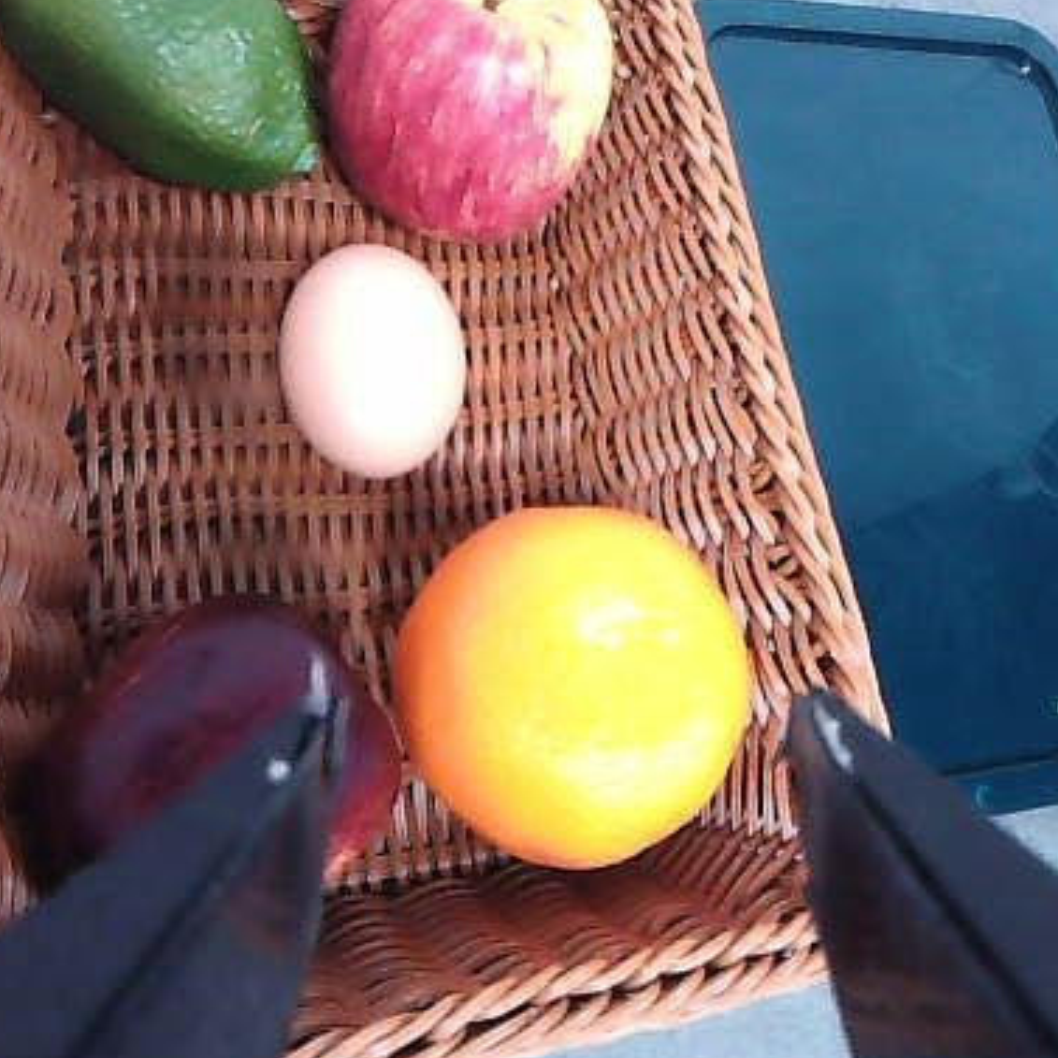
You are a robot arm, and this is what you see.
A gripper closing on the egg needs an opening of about 43 mm.
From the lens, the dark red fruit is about 231 mm away.
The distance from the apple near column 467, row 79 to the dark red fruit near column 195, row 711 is 153 mm.
